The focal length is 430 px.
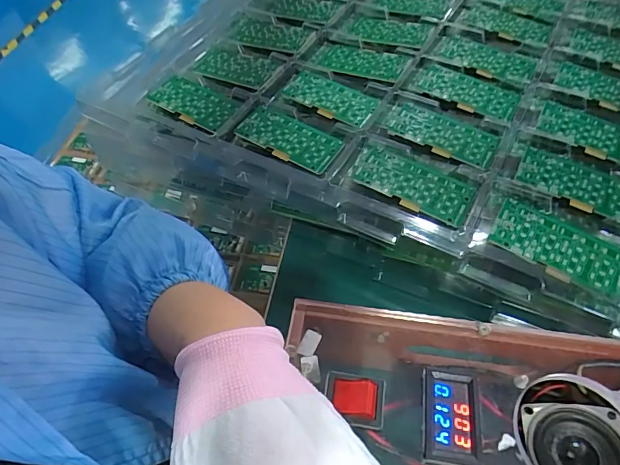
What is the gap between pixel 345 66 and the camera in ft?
1.543

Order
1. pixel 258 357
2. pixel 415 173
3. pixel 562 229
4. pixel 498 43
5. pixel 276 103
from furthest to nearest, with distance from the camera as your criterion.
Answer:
1. pixel 498 43
2. pixel 276 103
3. pixel 415 173
4. pixel 562 229
5. pixel 258 357

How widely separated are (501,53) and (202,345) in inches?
17.90

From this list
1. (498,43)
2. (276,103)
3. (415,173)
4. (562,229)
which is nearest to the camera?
(562,229)

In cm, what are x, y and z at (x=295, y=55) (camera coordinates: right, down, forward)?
(-1.6, -19.2, 46.3)

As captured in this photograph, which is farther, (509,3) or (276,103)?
(509,3)

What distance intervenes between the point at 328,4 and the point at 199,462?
525 mm

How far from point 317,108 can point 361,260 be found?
16.0cm

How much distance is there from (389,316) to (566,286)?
0.457 feet

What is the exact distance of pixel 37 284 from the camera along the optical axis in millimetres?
210

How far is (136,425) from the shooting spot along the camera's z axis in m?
0.234

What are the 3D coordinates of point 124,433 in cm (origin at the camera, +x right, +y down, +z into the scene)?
(-9.8, 10.6, 22.4)

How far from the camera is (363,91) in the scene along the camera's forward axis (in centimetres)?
44.4

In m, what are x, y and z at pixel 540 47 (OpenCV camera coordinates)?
(0.255, -0.204, 0.472)

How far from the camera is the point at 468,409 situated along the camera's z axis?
0.233 meters

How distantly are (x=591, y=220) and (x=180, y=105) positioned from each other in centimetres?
38.3

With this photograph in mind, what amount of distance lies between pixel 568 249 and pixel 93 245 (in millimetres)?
340

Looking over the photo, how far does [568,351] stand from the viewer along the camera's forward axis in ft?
0.839

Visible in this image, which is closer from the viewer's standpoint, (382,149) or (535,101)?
(382,149)

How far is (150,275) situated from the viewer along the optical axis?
0.891ft

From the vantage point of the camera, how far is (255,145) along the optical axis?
1.287 ft

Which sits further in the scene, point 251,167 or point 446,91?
point 446,91

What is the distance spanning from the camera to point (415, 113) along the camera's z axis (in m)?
0.411
